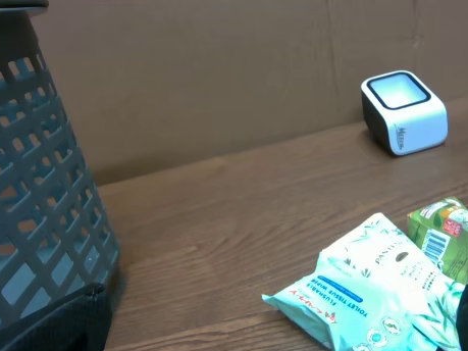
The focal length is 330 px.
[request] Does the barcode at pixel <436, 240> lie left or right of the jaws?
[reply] right
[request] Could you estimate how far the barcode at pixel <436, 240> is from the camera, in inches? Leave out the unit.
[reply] 11.2
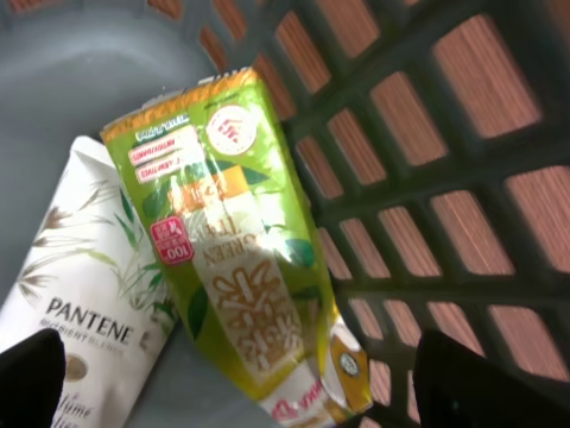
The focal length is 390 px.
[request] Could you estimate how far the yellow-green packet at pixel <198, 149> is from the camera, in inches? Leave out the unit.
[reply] 4.4
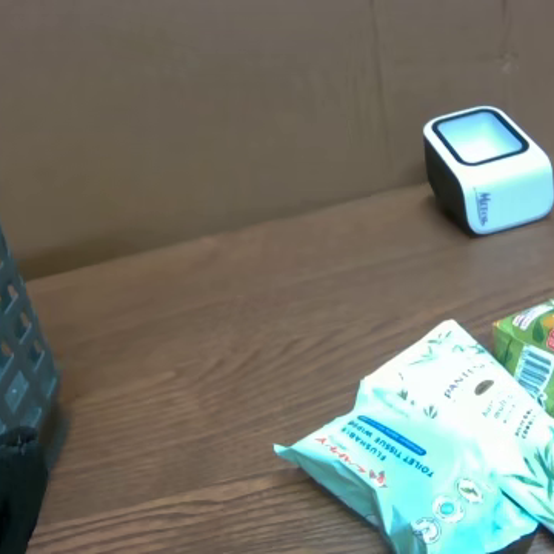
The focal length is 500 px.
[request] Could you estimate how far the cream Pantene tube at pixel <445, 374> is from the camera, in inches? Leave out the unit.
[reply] 11.6
